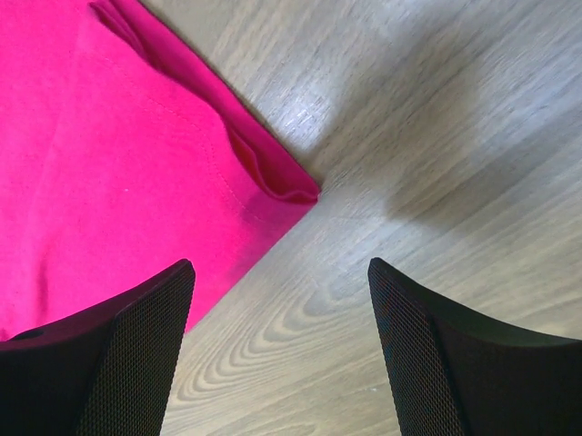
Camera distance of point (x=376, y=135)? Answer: 15.4 centimetres.
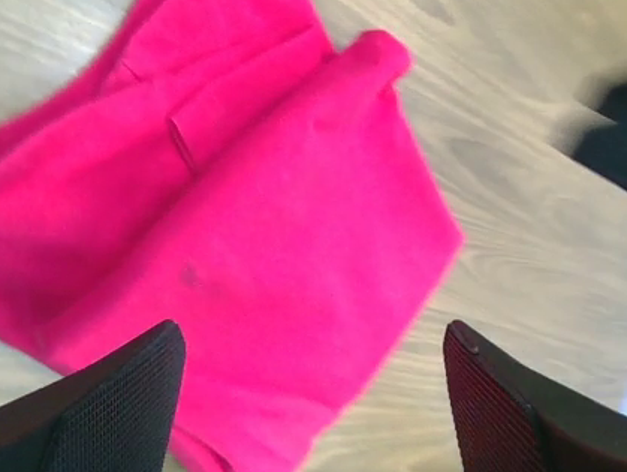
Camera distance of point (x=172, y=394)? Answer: 14.0 centimetres.
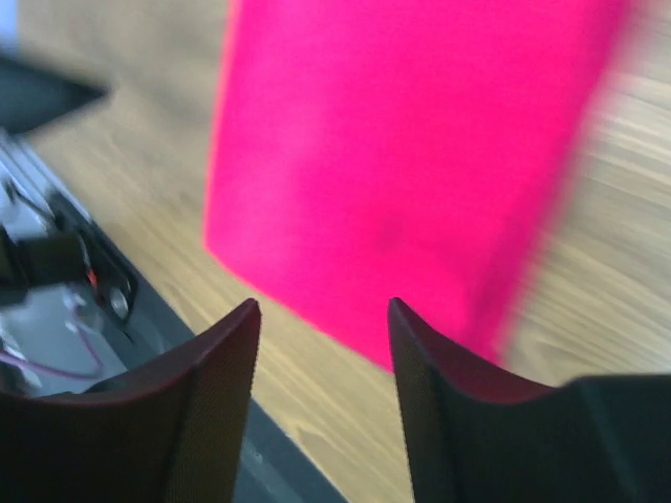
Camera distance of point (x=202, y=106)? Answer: 30.6 centimetres.
